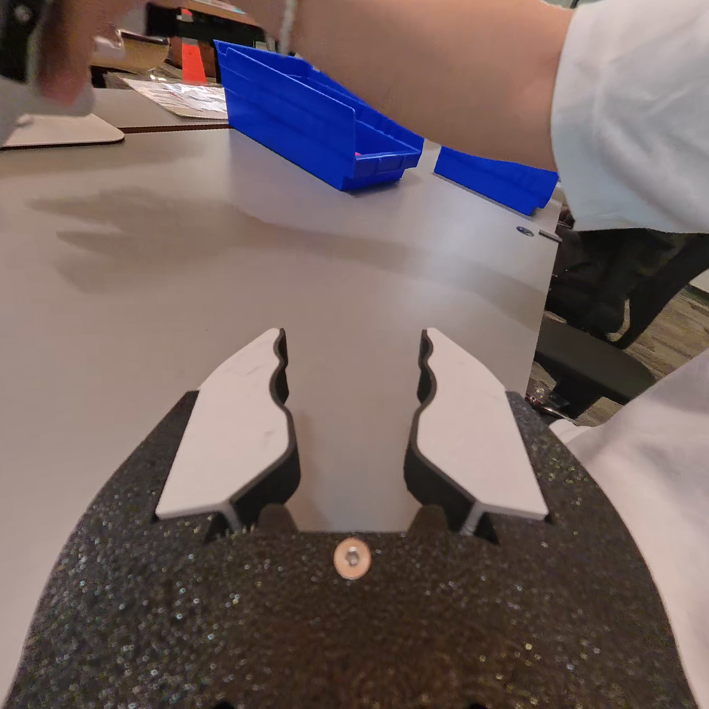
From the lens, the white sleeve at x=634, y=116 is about 20.1 centimeters away.
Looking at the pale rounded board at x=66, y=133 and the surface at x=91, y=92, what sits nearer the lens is the surface at x=91, y=92.
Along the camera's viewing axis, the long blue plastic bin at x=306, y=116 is 41.7 centimeters out.
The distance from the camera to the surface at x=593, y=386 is 37.2 centimeters.
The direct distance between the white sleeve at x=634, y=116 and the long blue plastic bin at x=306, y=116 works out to 37.7 centimeters.
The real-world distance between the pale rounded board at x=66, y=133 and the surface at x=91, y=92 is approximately 22.6 centimeters.
